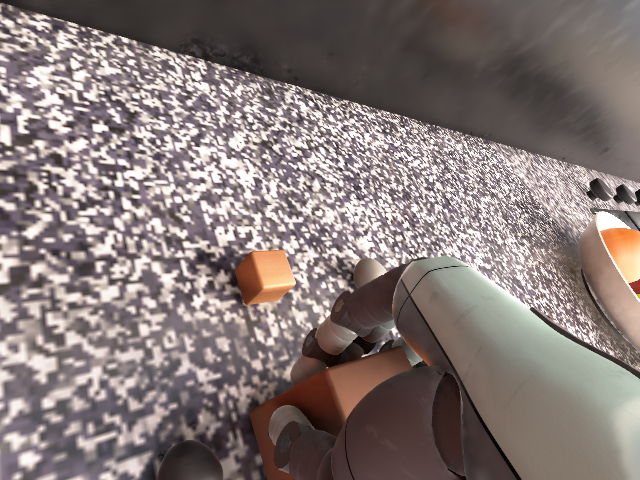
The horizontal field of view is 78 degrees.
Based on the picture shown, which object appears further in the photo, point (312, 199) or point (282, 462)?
point (312, 199)

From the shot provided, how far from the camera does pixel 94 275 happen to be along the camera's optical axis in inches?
7.91

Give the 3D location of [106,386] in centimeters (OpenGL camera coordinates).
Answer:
(-9.6, -6.6, -17.8)

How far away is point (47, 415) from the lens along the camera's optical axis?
161 mm

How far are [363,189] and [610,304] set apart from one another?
37.4 centimetres

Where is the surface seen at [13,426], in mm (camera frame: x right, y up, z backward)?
(-119, -73, -154)

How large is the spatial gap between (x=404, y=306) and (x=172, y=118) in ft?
0.789

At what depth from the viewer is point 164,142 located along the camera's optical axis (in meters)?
0.274

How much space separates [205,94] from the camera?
326mm

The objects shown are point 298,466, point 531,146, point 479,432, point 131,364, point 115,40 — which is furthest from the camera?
point 531,146

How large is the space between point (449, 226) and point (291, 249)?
22.6 centimetres

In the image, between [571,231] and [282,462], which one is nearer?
[282,462]

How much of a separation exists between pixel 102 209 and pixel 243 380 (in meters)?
0.124

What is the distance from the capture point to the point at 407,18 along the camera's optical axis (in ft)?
1.285

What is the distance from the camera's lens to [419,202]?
16.97 inches

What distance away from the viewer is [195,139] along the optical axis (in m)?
0.292

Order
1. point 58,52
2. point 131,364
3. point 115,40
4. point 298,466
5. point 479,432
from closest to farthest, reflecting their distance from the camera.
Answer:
1. point 479,432
2. point 298,466
3. point 131,364
4. point 58,52
5. point 115,40

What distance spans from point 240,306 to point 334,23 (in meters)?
0.279

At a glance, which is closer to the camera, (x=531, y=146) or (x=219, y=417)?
(x=219, y=417)

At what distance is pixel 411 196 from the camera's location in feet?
1.405

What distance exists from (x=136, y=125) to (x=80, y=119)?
0.109 feet

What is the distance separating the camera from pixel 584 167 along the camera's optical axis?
1017 mm

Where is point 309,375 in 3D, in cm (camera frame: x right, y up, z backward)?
(-0.5, -6.3, -18.4)
